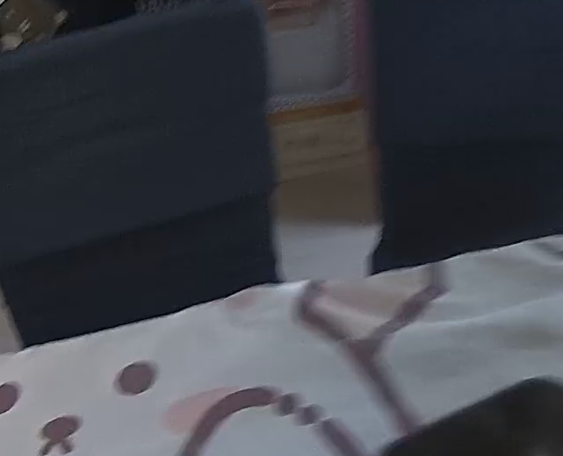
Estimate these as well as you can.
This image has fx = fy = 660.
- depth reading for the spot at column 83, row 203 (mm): 745
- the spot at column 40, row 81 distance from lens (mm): 663
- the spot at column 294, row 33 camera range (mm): 1808
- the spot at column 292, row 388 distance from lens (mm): 341
